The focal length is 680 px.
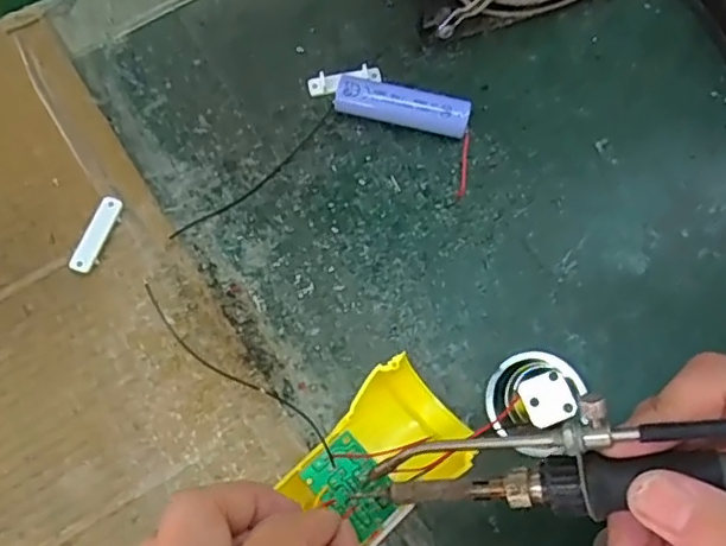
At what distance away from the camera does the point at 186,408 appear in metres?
0.287

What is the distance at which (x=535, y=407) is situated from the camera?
0.894 ft

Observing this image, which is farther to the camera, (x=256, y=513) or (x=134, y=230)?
(x=134, y=230)

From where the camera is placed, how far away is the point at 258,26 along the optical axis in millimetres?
342

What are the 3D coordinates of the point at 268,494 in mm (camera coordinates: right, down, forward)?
(-33, 77, 236)

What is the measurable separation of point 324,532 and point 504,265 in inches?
5.76

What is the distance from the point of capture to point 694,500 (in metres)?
0.192

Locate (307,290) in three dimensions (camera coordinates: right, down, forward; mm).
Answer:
(-25, 8, 309)

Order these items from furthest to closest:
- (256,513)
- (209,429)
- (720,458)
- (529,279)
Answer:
(529,279) → (209,429) → (256,513) → (720,458)

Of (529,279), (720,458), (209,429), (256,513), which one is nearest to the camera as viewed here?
(720,458)

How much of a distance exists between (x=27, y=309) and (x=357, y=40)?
199 millimetres

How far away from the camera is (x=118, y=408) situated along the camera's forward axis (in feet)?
0.936

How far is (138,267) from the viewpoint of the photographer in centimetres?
30.2

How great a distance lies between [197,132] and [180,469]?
0.156 meters

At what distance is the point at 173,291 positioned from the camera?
300mm

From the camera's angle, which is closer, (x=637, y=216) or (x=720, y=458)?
(x=720, y=458)

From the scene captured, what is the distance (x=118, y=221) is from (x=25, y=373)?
0.075m

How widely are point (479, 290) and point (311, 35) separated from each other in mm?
153

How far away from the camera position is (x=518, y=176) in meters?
0.325

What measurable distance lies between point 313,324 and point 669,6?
23.9cm

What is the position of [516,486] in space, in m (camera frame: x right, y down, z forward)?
(0.050, 0.070, 0.223)

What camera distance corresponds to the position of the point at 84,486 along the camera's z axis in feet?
0.907

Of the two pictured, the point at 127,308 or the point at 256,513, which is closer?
the point at 256,513
